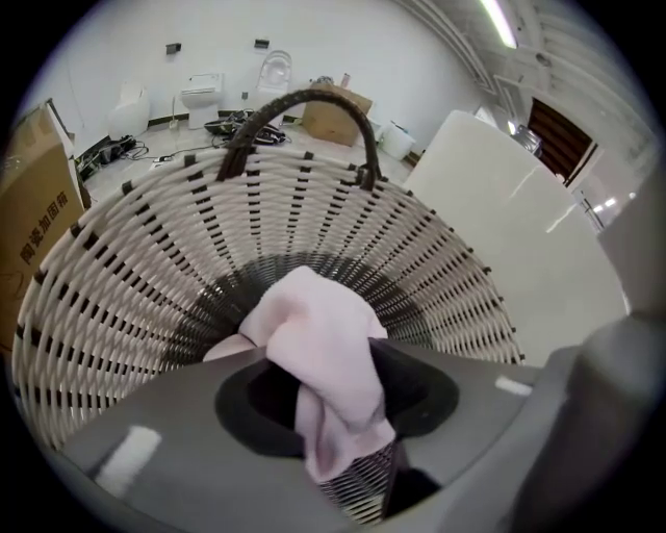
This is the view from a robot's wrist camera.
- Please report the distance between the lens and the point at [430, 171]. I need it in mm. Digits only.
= 264
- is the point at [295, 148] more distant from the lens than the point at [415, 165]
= No
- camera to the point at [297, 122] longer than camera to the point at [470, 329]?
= Yes
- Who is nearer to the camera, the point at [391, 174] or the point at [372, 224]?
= point at [372, 224]
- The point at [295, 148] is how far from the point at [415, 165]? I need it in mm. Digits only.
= 2551
